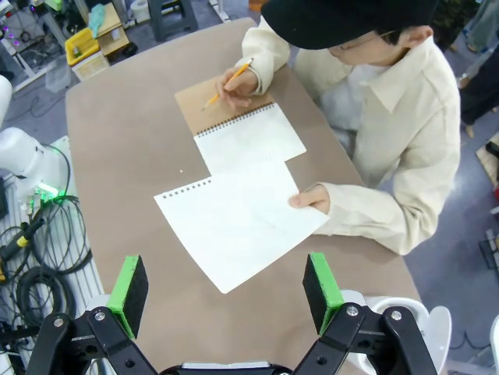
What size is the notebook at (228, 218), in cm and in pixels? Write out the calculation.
Real size ≈ 25.7 cm
Edges: (186, 248), (291, 176)
Size in the image = sqrt((291 - 186)^2 + (248 - 176)^2) = 127 px
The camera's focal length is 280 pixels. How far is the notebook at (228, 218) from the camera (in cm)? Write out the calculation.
Distance = focal length * real size / size in the image = 280 * 25.7 / 127 = 56.7 cm
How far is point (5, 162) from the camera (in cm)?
49.6
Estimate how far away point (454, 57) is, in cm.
192.5
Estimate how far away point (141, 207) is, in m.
0.564
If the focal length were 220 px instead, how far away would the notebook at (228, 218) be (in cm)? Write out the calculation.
Distance = focal length * real size / size in the image = 220 * 25.7 / 127 = 44.5 cm
